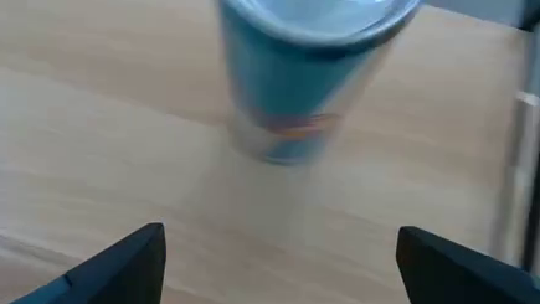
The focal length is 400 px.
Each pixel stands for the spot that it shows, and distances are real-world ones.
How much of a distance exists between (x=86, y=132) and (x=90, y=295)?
17.4cm

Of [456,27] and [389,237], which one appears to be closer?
[389,237]

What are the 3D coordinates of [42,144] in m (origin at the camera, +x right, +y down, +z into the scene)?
(-0.125, -0.004, 0.216)

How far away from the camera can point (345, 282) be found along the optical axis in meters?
0.208

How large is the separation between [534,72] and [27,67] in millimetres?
289

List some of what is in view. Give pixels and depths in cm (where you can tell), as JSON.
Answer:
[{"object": "shelf", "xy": [35, 134], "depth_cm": 21.7}, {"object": "canned beverage", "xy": [314, 49]}]

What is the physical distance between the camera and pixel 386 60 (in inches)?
9.30

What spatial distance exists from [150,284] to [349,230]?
0.469 ft

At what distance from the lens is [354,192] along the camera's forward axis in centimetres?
21.8

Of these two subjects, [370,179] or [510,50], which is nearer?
[370,179]

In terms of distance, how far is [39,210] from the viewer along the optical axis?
0.208 metres

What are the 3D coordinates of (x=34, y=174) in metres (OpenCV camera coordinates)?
(-0.128, 0.012, 0.212)

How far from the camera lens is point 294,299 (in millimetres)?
205

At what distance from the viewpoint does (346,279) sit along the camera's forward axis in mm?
208

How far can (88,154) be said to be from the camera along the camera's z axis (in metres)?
0.216

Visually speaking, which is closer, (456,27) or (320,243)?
(320,243)

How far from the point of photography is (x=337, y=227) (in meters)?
0.214

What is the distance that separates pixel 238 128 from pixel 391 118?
3.35 inches
